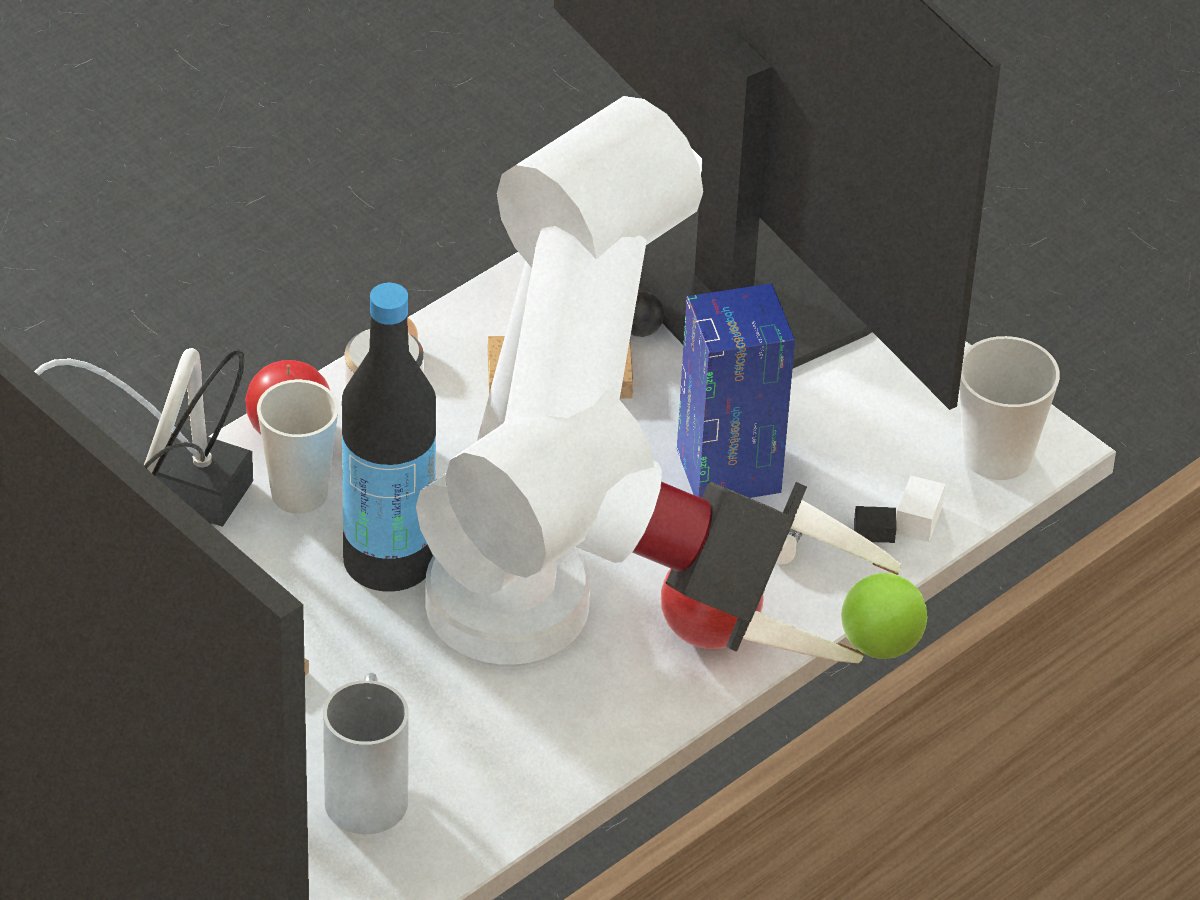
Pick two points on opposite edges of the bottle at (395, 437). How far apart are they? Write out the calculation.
Physical size ≈ 7.5 cm
Edge pixels: (342, 437), (435, 437)
Size in pixels = 435 - 342 = 93 px
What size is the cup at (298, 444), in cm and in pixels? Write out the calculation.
Physical size ≈ 11.3 cm
Edge pixels: (298, 380), (298, 513)
Size in pixels = 513 - 380 = 133 px
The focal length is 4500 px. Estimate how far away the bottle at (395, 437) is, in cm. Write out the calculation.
Depth = focal length * physical size / size in pixels = 4500 * 7.5 / 93 = 362.9 cm
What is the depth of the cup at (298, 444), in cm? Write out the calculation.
Depth = focal length * physical size / size in pixels = 4500 * 11.3 / 133 = 382.3 cm
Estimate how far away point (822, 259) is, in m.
3.828
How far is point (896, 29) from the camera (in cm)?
357.5
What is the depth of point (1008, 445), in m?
3.795
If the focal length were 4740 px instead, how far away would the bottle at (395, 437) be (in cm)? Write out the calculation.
Depth = focal length * physical size / size in pixels = 4740 * 7.5 / 93 = 382.3 cm
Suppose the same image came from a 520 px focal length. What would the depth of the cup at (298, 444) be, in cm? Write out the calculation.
Depth = focal length * physical size / size in pixels = 520 * 11.3 / 133 = 44.2 cm
